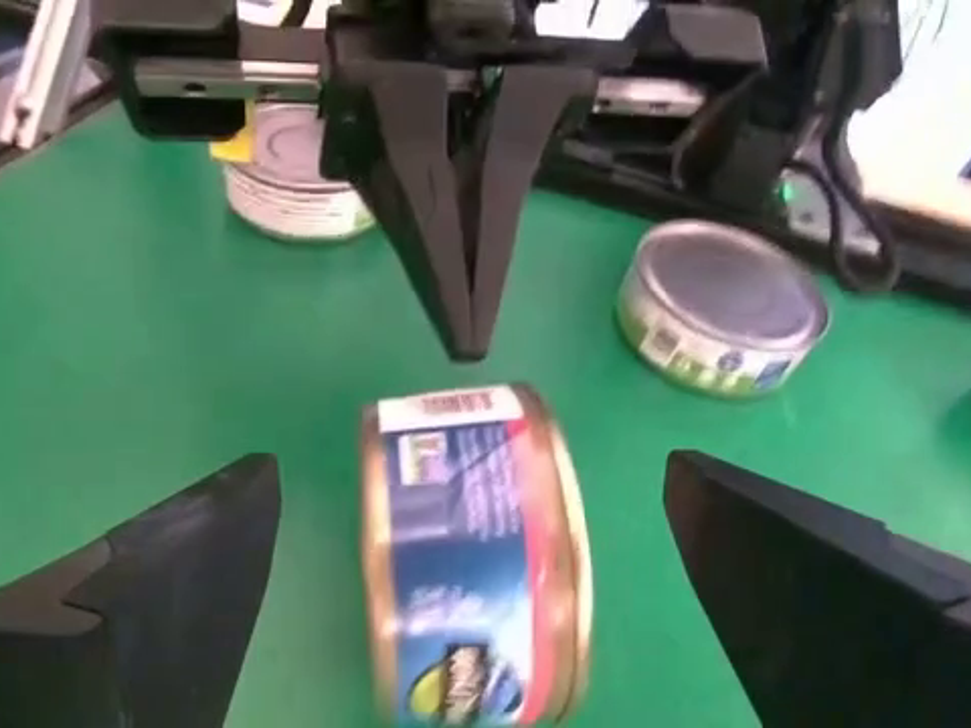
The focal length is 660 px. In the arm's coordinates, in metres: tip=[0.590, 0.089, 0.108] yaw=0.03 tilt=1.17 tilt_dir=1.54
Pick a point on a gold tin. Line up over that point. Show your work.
Gold tin: at (549, 476)
Where the gripper would land: (456, 543)
Gap right in the image: about 0.018 m
Gap up in the image: about 0.014 m
Image right, in the arm's axes = (cos(yaw), sin(yaw)) = (cos(0.03), sin(0.03)) = (1.000, 0.030)
Image up, in the arm's axes = (-sin(yaw), cos(yaw)) = (-0.030, 1.000)
Move = gap right * image right + gap up * image up = 0.018 * (1.000, 0.030) + 0.014 * (-0.030, 1.000) = (0.018, 0.015) m
Target = tip + move = (0.590, 0.089) + (0.018, 0.015) = (0.608, 0.104) m
Length of the move = sqrt(0.018^2 + 0.015^2) = 0.023 m
Lined up before moving (within 0.02 m)? 0.023 >= 0.02, so no
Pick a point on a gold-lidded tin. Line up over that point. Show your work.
Gold-lidded tin: at (476, 553)
Where the gripper would land: (456, 543)
Gap right in the image: about 0.004 m
Gap up in the image: about -0.001 m
Image right, in the arm's axes = (cos(yaw), sin(yaw)) = (cos(0.03), sin(0.03)) = (1.000, 0.030)
Image up, in the arm's axes = (-sin(yaw), cos(yaw)) = (-0.030, 1.000)
Move = gap right * image right + gap up * image up = 0.004 * (1.000, 0.030) + (-0.001) * (-0.030, 1.000) = (0.004, -0.001) m
Target = tip + move = (0.590, 0.089) + (0.004, -0.001) = (0.594, 0.088) m
Length of the move = sqrt(0.004^2 + (-0.001)^2) = 0.004 m
Lined up before moving (within 0.02 m)? 0.004 < 0.02, so yes
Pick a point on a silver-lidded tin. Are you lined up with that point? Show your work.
Silver-lidded tin: at (723, 312)
Where the gripper would land: (456, 543)
Gap right in the image: about 0.126 m
Gap up in the image: about 0.144 m
Image right, in the arm's axes = (cos(yaw), sin(yaw)) = (cos(0.03), sin(0.03)) = (1.000, 0.030)
Image up, in the arm's axes = (-sin(yaw), cos(yaw)) = (-0.030, 1.000)
Move = gap right * image right + gap up * image up = 0.126 * (1.000, 0.030) + 0.144 * (-0.030, 1.000) = (0.122, 0.148) m
Target = tip + move = (0.590, 0.089) + (0.122, 0.148) = (0.712, 0.237) m
Length of the move = sqrt(0.122^2 + 0.148^2) = 0.192 m
Lined up (within 0.02 m)? 0.192 >= 0.02, so no
